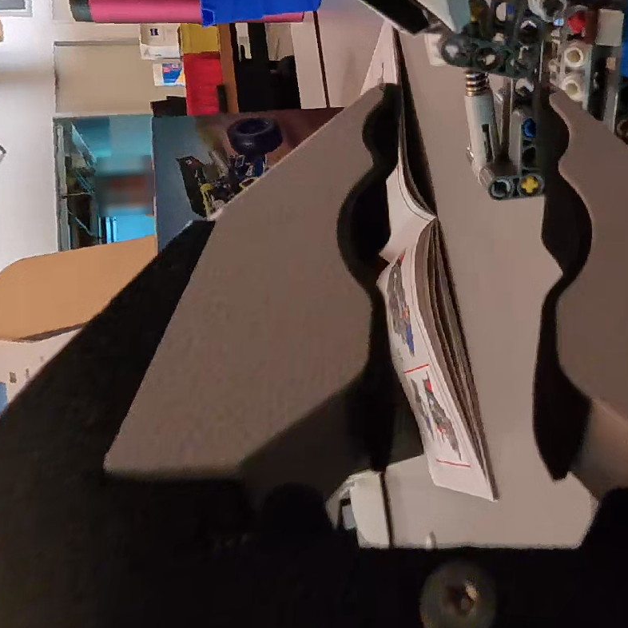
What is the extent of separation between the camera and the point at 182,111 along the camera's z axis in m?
2.929

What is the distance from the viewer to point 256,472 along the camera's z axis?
0.235ft

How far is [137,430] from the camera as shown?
0.077 metres

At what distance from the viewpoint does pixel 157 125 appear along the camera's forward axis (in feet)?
1.532

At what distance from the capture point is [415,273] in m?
0.323

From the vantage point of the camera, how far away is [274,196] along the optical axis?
10.3cm
